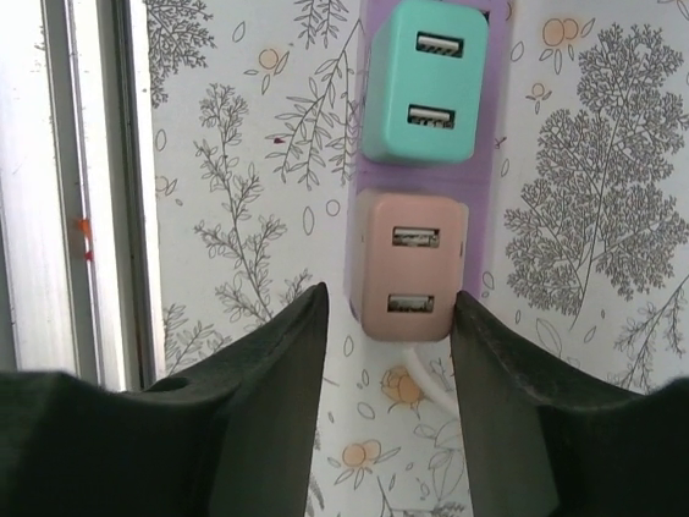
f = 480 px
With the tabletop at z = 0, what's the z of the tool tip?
5.5 cm
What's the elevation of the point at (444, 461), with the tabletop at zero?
0.0 cm
